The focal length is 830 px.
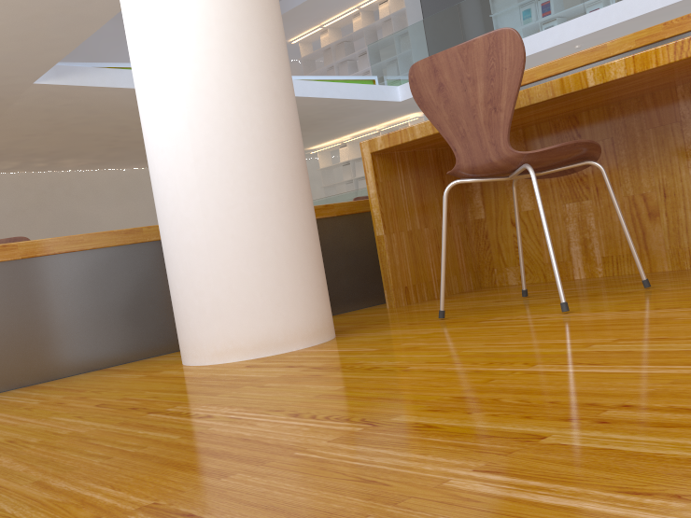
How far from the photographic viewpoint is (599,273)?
279cm

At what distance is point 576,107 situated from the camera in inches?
102

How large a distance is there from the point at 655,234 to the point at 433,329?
951 millimetres

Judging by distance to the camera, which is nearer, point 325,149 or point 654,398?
point 654,398

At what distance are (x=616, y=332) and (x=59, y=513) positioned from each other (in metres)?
1.04

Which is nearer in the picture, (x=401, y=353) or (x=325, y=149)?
(x=401, y=353)

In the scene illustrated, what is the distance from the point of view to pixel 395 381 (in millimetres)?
1413

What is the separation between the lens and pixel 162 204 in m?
2.17

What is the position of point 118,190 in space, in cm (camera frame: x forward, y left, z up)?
(1416, 389, 116)

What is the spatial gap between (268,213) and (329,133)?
38.6 ft

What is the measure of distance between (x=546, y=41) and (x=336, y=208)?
7381 mm

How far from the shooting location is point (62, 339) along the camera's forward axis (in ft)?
7.96

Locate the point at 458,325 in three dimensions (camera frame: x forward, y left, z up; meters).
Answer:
(2.08, -0.28, -0.17)

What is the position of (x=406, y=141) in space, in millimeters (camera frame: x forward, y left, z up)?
(2764, -204, 392)

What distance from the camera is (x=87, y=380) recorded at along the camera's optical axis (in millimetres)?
2245

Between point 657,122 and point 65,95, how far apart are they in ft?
27.0

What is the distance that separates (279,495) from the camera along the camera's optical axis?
847 mm

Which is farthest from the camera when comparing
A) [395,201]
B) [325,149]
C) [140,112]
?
[325,149]

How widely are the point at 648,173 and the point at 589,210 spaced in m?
0.25

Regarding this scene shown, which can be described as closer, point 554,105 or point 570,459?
point 570,459

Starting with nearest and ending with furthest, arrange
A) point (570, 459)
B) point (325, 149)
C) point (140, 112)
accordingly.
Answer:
point (570, 459)
point (140, 112)
point (325, 149)

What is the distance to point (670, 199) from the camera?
2.55 meters

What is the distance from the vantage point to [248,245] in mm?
2091
